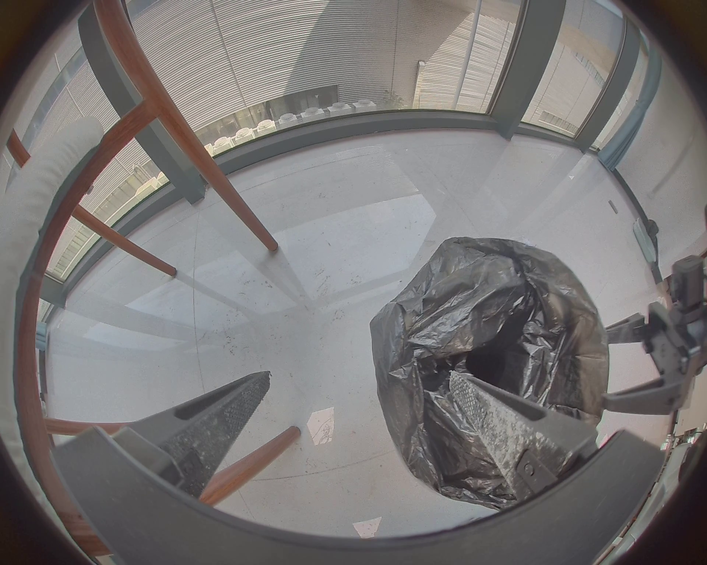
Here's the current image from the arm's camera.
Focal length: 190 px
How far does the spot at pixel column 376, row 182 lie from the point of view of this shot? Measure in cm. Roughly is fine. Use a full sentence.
In this image, the depth of the spot at pixel column 376, row 182 is roughly 54 centimeters.
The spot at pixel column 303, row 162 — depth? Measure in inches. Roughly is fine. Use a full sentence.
The spot at pixel column 303, row 162 has a depth from the camera of 23 inches.
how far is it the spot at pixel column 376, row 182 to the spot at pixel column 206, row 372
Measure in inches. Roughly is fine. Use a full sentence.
The distance from the spot at pixel column 376, row 182 to the spot at pixel column 206, row 372 is 27 inches.
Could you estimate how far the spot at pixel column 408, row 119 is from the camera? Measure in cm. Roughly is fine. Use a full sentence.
The camera sees the spot at pixel column 408, row 119 at a depth of 60 centimeters.
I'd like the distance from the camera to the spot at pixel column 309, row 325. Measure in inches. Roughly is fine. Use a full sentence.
The z-distance from the camera to the spot at pixel column 309, row 325 is 15 inches.
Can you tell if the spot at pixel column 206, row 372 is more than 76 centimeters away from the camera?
no
